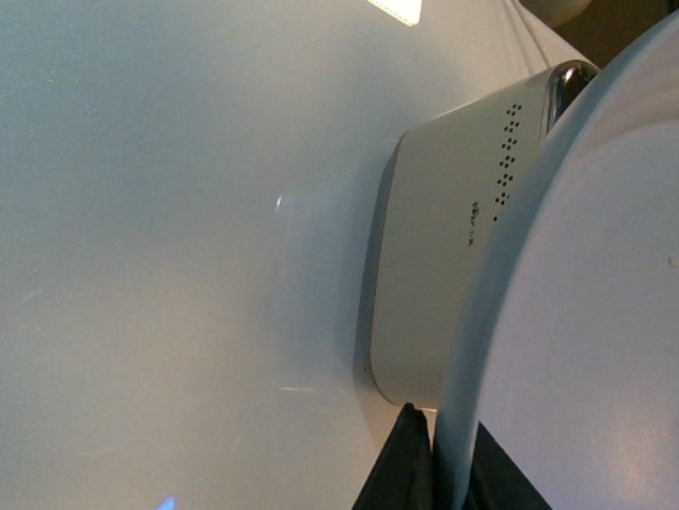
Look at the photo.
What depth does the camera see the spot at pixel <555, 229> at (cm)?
That's 11.8 cm.

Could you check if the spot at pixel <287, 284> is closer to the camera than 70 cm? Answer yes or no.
Yes.

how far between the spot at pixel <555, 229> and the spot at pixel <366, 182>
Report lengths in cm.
Looks like 40.3 cm.

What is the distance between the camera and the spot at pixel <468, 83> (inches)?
It's about 24.4 in away.

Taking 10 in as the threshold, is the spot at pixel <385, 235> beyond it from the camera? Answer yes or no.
Yes.

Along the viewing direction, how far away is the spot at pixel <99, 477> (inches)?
I'd say 14.2 in.

